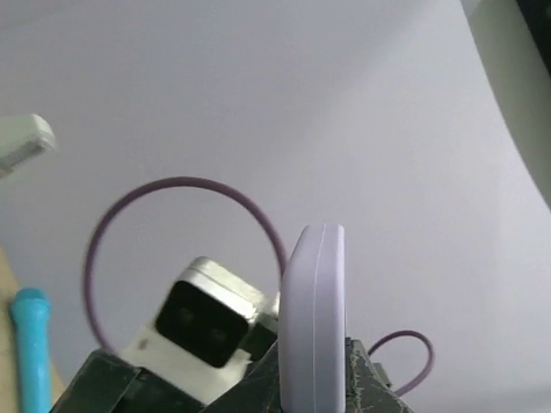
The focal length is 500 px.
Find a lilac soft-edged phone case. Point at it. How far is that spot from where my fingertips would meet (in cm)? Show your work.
Where the fingertips would meet: pixel (321, 345), depth ≈ 14.8 cm
Lilac soft-edged phone case: pixel (313, 317), depth ≈ 9.2 cm
Forward = object depth − fingertip depth = 9.2 − 14.8 = -5.6 cm
Right of the fingertips ≈ 0.2 cm
Down from the fingertips ≈ -1.4 cm
Distance = √(forward² + right² + down²) = √((-5.6)² + 0.2² + (-1.4)²) = 5.8 cm
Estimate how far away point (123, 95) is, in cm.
84.1
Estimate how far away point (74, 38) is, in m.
0.836
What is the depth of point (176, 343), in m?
0.242
